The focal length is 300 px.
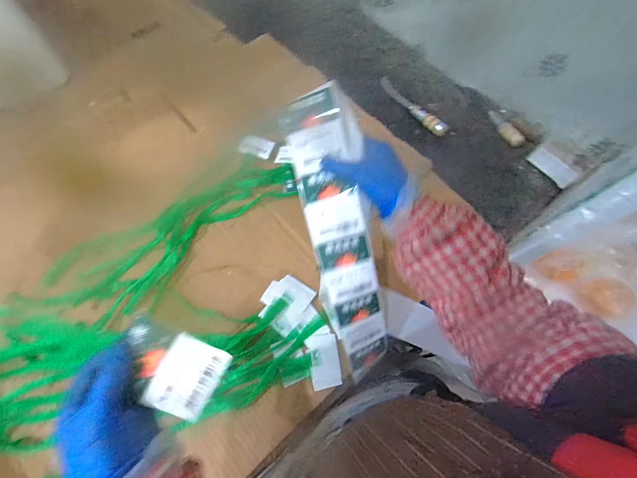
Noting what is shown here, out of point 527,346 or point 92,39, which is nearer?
point 527,346

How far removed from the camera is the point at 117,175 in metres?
0.546

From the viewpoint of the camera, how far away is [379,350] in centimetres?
42.9

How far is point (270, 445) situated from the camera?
393 millimetres

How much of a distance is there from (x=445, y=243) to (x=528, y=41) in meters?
0.625

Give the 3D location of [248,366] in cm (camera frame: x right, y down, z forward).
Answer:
(-9.8, 17.9, 41.7)

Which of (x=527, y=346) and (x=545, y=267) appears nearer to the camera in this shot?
(x=527, y=346)

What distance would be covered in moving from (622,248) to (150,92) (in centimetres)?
91.3

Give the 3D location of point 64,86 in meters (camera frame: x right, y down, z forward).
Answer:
(-0.532, -0.318, 0.621)

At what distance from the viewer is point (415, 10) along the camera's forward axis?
2.296 ft

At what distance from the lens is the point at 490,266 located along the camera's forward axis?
11.37 inches

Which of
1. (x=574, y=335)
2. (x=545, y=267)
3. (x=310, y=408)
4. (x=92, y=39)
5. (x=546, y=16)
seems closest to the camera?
(x=574, y=335)

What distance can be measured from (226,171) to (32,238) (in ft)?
1.121

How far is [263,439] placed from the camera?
0.395 metres

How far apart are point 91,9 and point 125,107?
421 millimetres

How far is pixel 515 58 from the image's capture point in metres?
0.665

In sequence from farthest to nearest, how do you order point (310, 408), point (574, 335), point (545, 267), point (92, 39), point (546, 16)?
point (92, 39), point (546, 16), point (545, 267), point (310, 408), point (574, 335)

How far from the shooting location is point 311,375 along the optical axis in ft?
1.377

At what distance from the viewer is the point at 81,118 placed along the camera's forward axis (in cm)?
59.2

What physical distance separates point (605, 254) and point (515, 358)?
0.352 m

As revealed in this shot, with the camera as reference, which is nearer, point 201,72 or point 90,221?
point 90,221

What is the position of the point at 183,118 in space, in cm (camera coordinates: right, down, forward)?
(-27.5, -24.4, 60.5)

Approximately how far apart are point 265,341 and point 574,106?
710 millimetres
